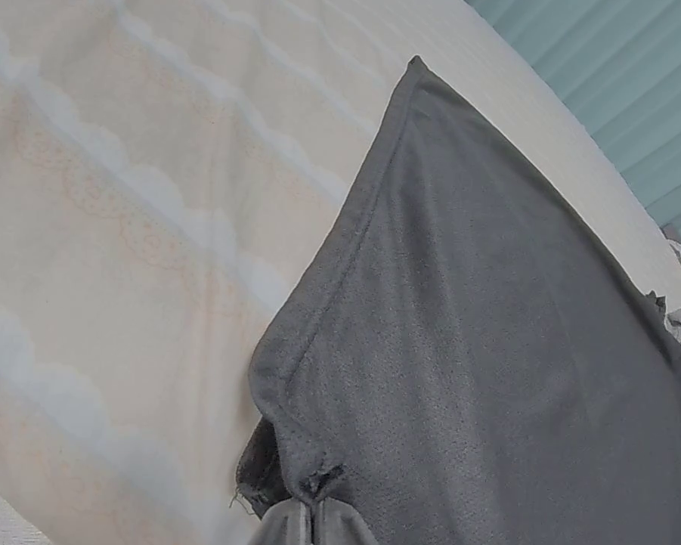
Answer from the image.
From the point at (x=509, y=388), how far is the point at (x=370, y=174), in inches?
5.5
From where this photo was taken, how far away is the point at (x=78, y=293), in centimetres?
10.5
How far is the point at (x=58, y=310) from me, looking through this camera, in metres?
0.100
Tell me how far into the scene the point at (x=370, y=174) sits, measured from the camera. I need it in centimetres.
22.2
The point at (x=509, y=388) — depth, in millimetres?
194
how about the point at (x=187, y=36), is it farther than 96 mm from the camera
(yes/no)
yes
